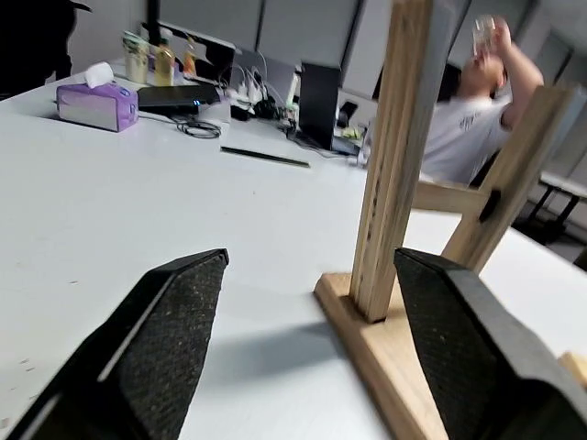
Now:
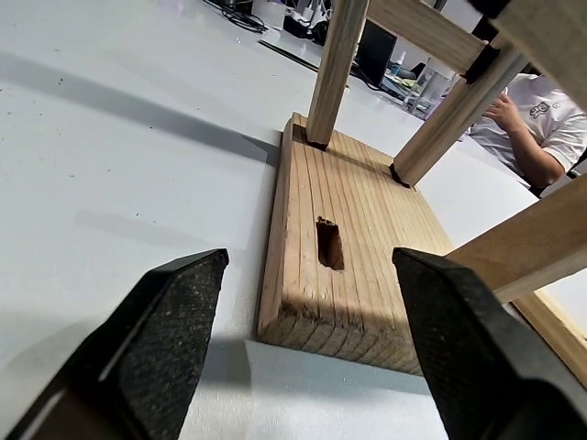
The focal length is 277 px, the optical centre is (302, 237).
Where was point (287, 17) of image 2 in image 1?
[232, 108]
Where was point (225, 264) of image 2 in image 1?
on the gripper
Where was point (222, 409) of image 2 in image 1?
out of view
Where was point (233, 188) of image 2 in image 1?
[303, 400]
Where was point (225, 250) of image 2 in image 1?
on the gripper
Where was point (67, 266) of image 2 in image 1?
out of view
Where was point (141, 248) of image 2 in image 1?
out of view
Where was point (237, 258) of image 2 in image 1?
out of view
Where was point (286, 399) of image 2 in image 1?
out of view
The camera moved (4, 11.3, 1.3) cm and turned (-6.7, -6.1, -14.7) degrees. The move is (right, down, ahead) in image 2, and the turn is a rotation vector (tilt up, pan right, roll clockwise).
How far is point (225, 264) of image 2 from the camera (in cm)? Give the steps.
In image 1: it moves with the camera, so can't triangulate
Estimated depth ≈ 9.6 cm
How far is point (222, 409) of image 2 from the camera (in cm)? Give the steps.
In image 1: out of view, so can't triangulate
Estimated depth ≈ 8.9 cm
